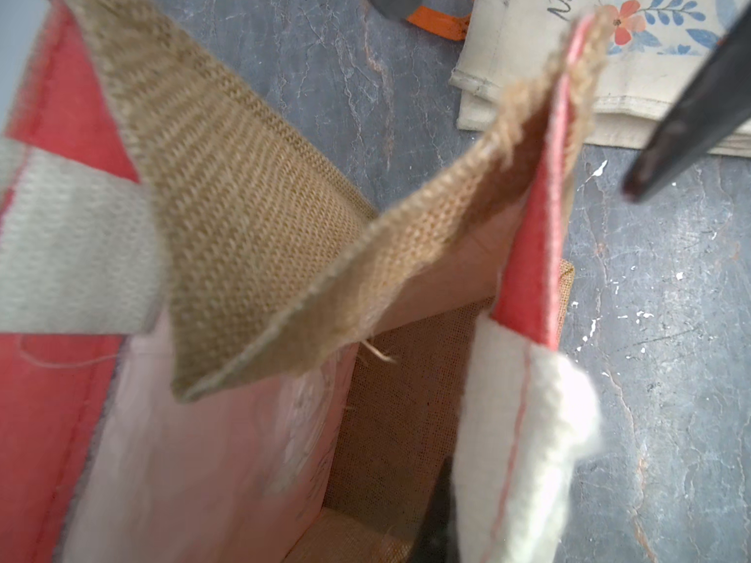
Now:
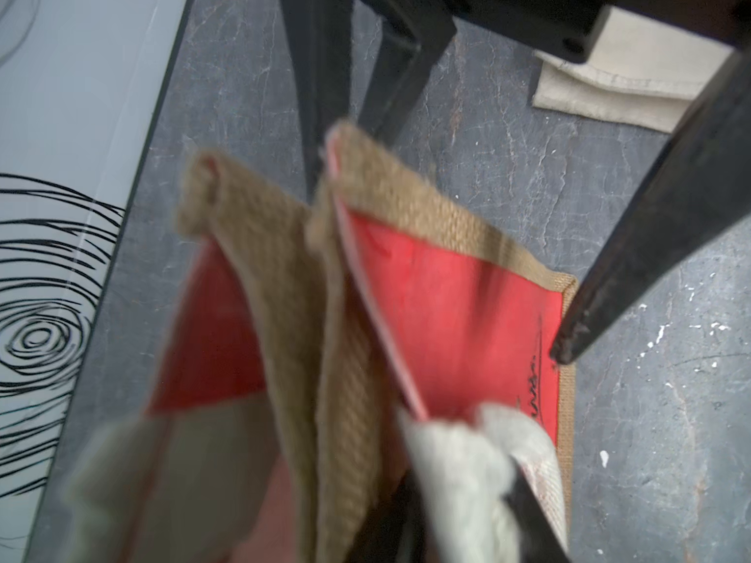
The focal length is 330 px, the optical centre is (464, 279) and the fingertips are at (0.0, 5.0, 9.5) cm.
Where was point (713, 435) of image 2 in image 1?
[648, 415]
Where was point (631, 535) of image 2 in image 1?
[585, 520]
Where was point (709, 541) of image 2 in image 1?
[655, 514]
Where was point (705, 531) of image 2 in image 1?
[650, 506]
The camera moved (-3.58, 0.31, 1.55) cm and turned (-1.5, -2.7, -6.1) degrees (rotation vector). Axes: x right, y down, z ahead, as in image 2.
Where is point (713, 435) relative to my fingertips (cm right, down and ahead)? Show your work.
Match in image 1: (648, 415)
Lens distortion: small
Corrected for the turn = (648, 415) rotated by (1.5, 2.7, 6.1) degrees = (651, 428)
Parallax in x = 651 - 713 = -62 px
Pixels from centre = 651 - 464 = 187 px
Depth = (focal length * move right - pixels from centre * move ahead) / parallax = (330 * (-3.58) - 187 * 1.55) / (-62) = (-1181.4 - 289.85) / (-62) = -1471.25 / (-62) = 23.7 cm
Right of the camera: about 17.9 cm
Down from the camera: about 10.5 cm
From the fingertips = (right, down, depth) - fingertips = (17.9, 10.5, 23.7) - (0.0, 5.0, 9.5) = (17.9, 5.5, 14.2) cm
Between the fingers? no
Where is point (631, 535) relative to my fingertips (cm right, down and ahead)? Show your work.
Match in image 1: (585, 520)
Lens distortion: small
Corrected for the turn = (585, 520) rotated by (1.5, 2.7, 6.1) degrees = (574, 523)
Parallax in x = 574 - 631 = -57 px
Pixels from centre = 574 - 464 = 110 px
Depth = (focal length * move right - pixels from centre * move ahead) / parallax = (330 * (-3.58) - 110 * 1.55) / (-57) = (-1181.4 - 170.5) / (-57) = -1351.9 / (-57) = 23.7 cm
Right of the camera: about 12.0 cm
Down from the camera: about 17.3 cm
From the fingertips = (right, down, depth) - fingertips = (12.0, 17.3, 23.7) - (0.0, 5.0, 9.5) = (12.0, 12.3, 14.2) cm
Between the fingers? no
